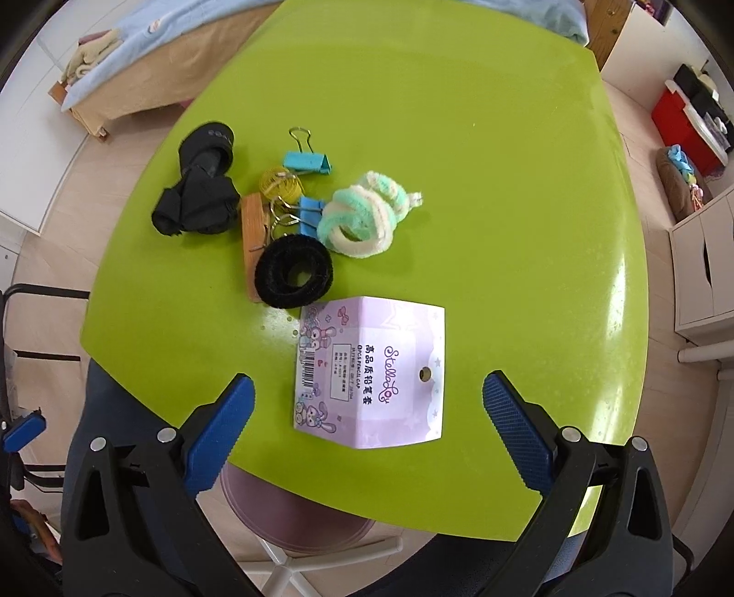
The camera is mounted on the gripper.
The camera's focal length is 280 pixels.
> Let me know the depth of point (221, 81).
7.8in
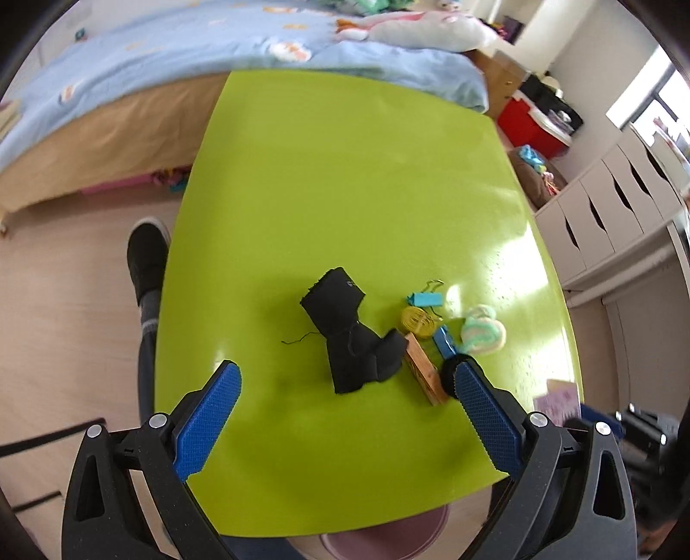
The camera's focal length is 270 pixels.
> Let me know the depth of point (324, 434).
6.4in
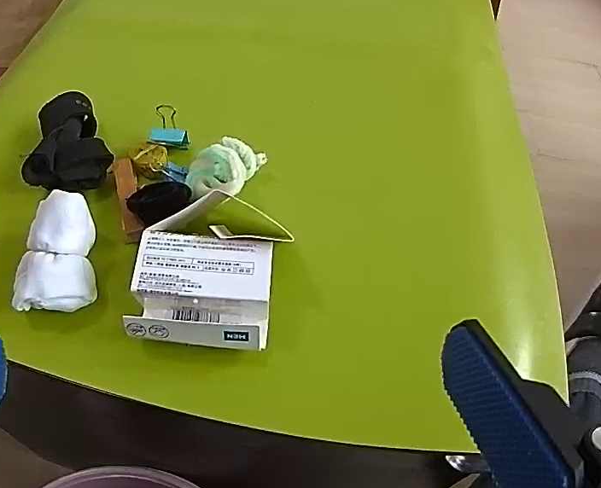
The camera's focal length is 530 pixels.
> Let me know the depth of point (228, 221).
11.7in
